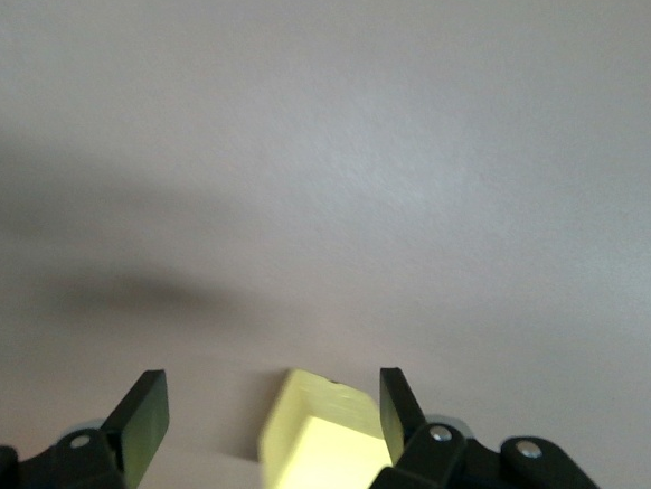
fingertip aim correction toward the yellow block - right 0.021 m / down 0.068 m
